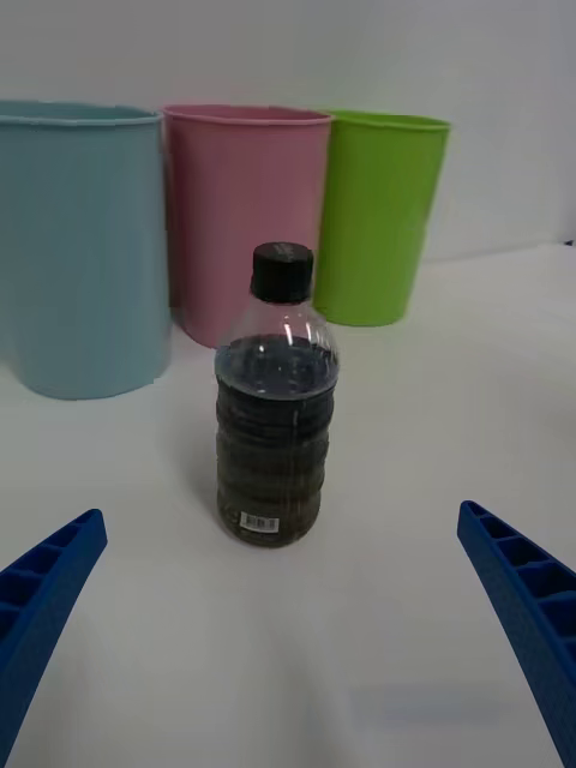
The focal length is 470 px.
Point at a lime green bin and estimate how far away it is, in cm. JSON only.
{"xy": [376, 217], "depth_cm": 50.6}
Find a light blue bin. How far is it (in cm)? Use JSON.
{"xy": [75, 253], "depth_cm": 35.7}
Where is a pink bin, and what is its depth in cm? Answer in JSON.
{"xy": [238, 217], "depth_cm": 42.8}
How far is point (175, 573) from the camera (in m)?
0.283
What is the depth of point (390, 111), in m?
0.606
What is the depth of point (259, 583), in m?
0.278
